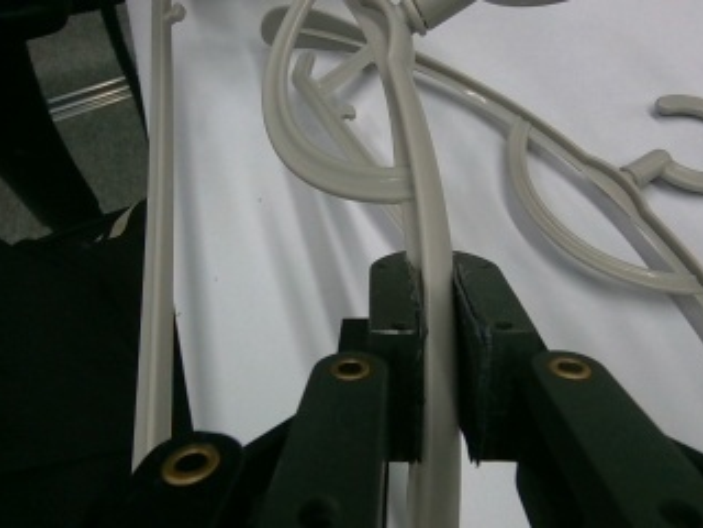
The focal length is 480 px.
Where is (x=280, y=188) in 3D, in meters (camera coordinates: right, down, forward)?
(-0.038, -0.041, 0.260)

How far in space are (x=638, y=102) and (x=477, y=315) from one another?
24.5 centimetres

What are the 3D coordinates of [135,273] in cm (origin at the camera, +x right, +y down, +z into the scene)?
(-15.7, 0.7, 36.0)

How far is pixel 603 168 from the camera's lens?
0.733 ft

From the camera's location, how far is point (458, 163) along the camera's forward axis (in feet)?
0.822

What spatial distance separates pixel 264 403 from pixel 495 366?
0.499 feet

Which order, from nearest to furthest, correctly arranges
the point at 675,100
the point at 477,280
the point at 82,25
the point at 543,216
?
the point at 477,280 → the point at 543,216 → the point at 675,100 → the point at 82,25

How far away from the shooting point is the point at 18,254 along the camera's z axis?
315 mm

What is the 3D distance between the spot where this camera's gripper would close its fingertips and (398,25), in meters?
0.100

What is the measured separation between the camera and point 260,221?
25.1cm

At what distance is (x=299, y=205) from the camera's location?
252mm

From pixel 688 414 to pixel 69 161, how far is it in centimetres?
54.9

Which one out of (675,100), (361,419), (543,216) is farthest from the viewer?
(675,100)

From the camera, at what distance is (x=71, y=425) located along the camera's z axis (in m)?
0.253

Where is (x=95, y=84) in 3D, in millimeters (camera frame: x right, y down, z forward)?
(-638, -450, 1242)

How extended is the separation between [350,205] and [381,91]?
84 millimetres

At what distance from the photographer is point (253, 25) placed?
329 millimetres

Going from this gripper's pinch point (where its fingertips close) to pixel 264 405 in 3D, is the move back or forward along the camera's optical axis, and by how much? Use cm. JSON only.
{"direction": "forward", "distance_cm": 9.3}

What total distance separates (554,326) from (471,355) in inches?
5.62

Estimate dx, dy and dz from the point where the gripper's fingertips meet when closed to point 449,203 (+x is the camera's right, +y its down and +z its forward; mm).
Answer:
(32, -37, 128)

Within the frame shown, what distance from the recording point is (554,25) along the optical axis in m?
0.292

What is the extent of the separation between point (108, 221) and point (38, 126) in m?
0.102

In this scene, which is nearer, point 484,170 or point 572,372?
point 572,372

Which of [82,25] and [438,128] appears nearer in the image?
[438,128]

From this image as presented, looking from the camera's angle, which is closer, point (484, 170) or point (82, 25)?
point (484, 170)

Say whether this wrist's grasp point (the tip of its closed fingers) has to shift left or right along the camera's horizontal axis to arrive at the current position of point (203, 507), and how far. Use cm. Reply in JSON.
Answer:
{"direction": "left", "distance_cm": 3.3}

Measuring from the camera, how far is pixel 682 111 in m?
0.243
